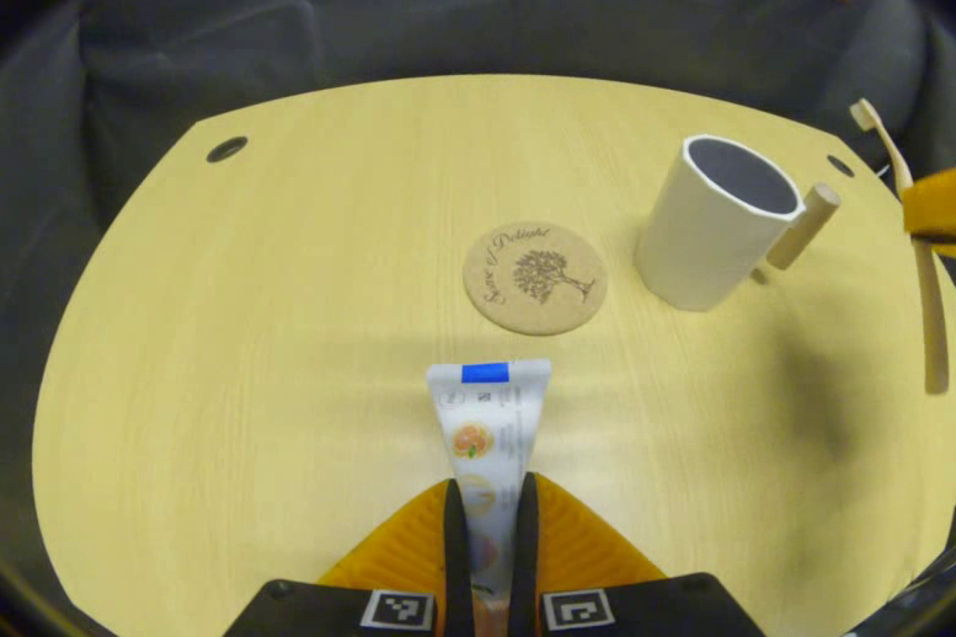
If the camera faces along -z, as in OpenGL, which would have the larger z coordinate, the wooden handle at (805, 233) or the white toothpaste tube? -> the white toothpaste tube
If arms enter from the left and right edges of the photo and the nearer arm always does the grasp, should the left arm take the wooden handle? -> no
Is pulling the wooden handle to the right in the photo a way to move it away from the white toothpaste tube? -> yes
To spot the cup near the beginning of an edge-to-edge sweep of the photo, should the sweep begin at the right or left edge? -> right
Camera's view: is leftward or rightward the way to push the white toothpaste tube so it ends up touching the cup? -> rightward
